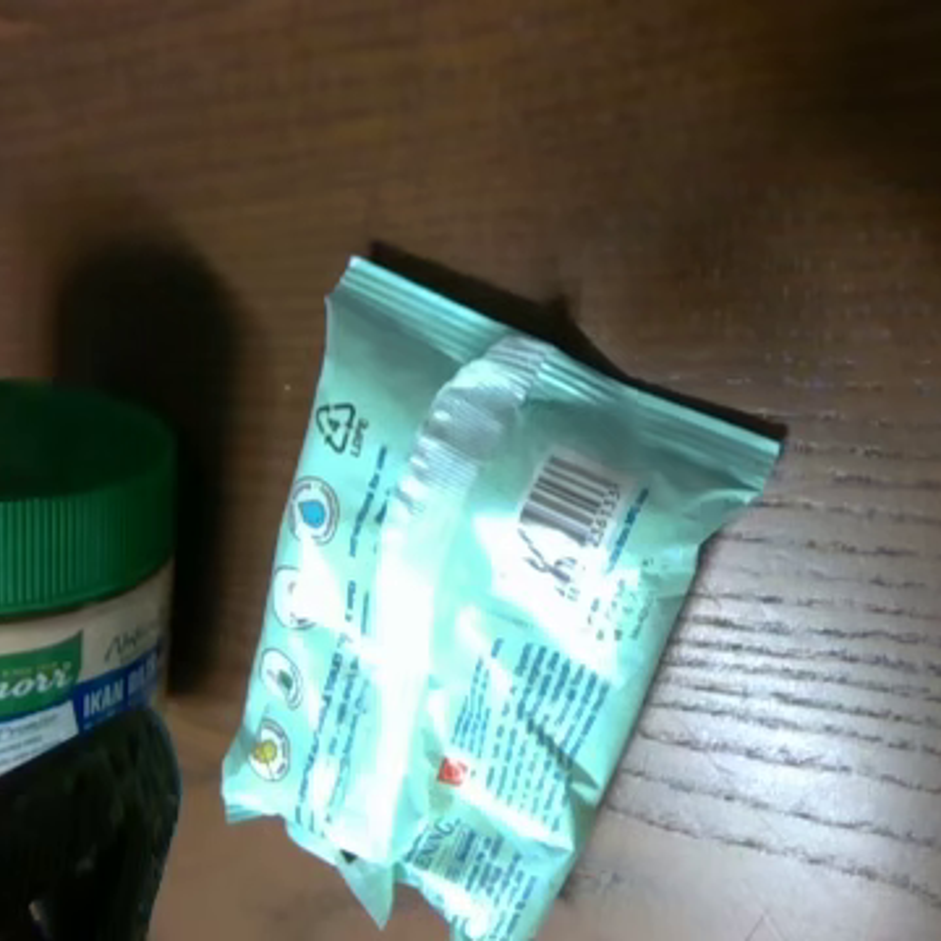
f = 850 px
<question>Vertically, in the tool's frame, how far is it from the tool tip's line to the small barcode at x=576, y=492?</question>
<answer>Up: 10 millimeters</answer>
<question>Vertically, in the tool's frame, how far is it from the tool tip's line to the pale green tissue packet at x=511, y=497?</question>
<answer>Up: 8 millimeters</answer>
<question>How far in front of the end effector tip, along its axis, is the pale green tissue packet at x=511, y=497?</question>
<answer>54 millimeters</answer>
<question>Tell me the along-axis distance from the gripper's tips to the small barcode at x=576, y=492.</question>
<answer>53 millimeters</answer>
